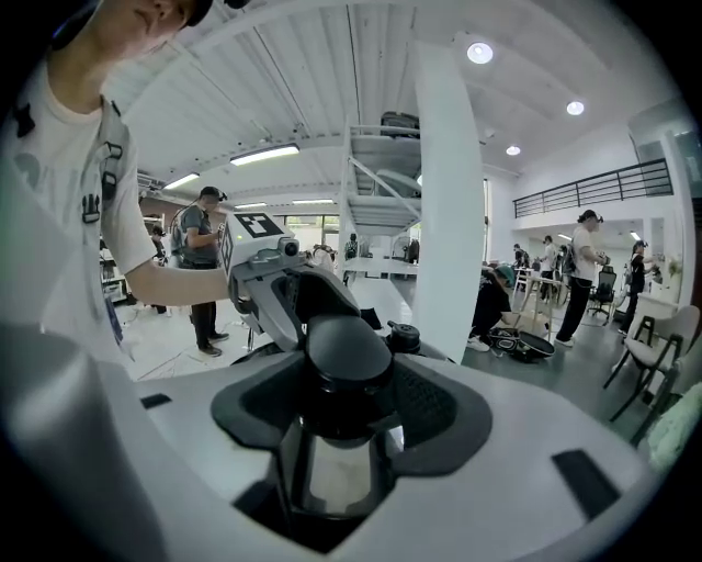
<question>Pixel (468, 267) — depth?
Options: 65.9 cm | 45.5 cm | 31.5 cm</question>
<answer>65.9 cm</answer>
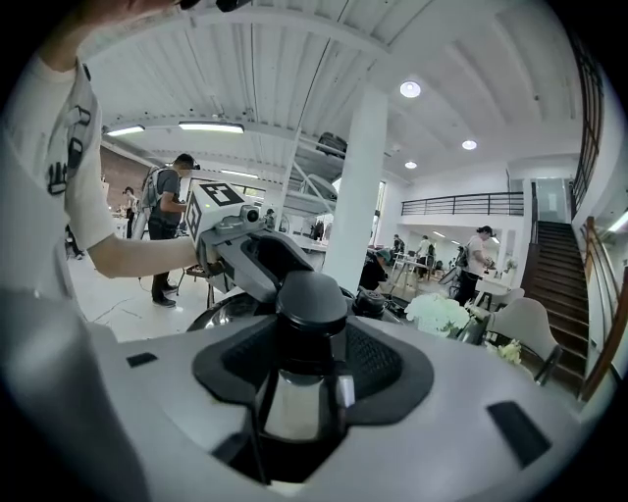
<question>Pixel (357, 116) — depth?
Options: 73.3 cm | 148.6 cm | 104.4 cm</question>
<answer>104.4 cm</answer>
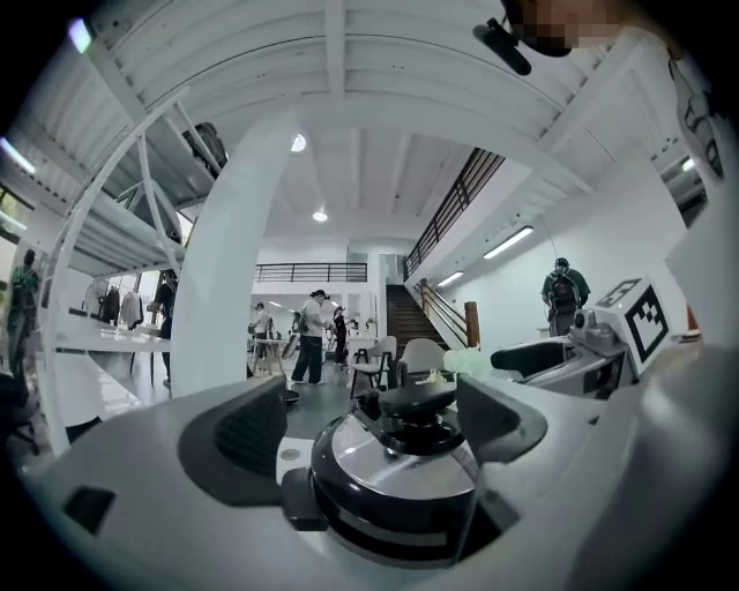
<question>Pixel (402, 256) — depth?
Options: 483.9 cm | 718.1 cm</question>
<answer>718.1 cm</answer>
